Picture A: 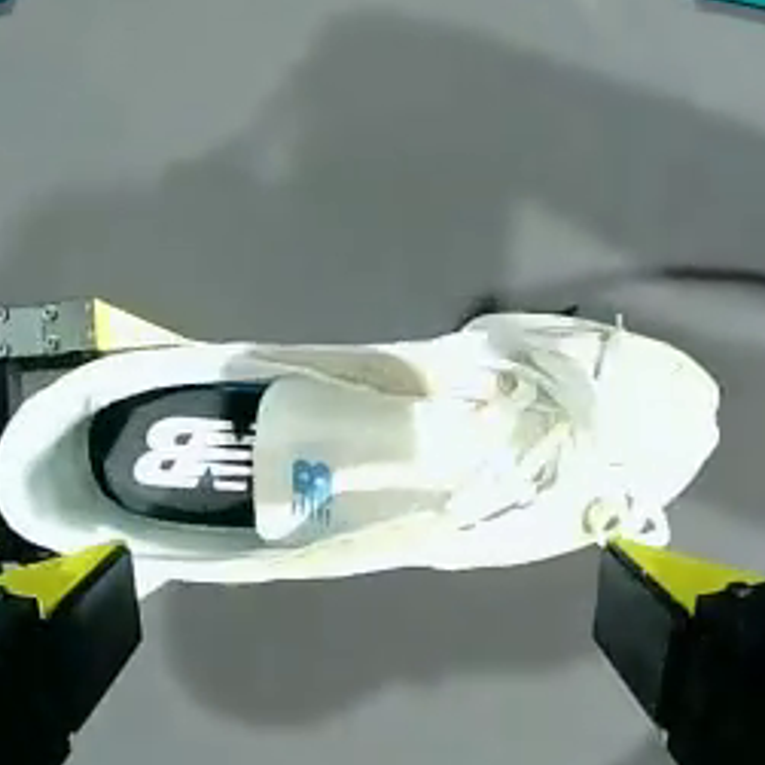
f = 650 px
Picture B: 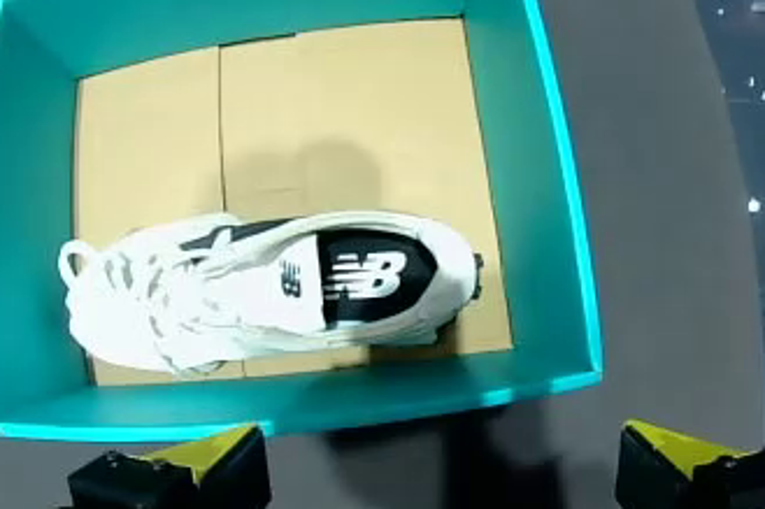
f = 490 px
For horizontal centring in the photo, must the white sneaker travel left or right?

right

